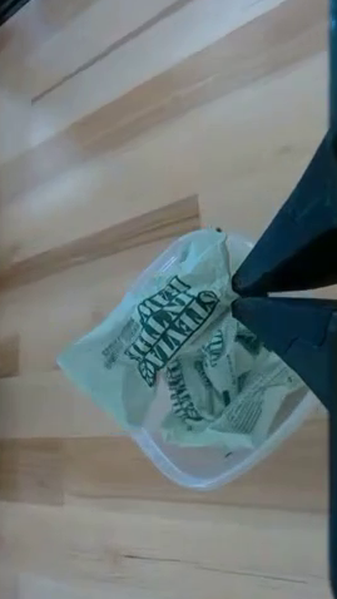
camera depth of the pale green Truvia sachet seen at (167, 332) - 10.8 centimeters.
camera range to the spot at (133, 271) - 25.0 centimeters.
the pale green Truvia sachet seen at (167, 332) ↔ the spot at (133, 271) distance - 14.6 centimeters.
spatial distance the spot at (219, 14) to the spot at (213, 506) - 27.4 centimeters.
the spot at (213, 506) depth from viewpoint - 19.4 centimeters.
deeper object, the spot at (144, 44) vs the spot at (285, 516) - The spot at (144, 44).
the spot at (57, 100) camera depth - 32.2 centimeters.
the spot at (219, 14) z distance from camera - 24.5 centimeters.
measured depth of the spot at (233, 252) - 11.0 centimeters.
